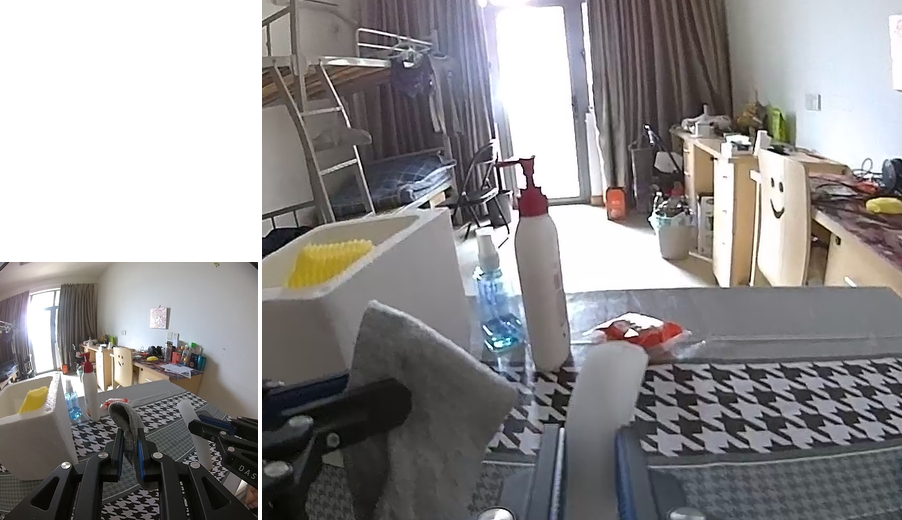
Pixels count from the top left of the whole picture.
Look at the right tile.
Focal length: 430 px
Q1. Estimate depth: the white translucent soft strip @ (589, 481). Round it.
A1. 10 centimetres

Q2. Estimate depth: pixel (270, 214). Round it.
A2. 183 centimetres

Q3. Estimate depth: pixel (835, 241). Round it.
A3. 83 centimetres

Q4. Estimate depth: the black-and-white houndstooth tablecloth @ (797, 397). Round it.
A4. 32 centimetres

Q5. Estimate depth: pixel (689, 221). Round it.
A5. 250 centimetres

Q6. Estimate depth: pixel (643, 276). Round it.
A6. 237 centimetres

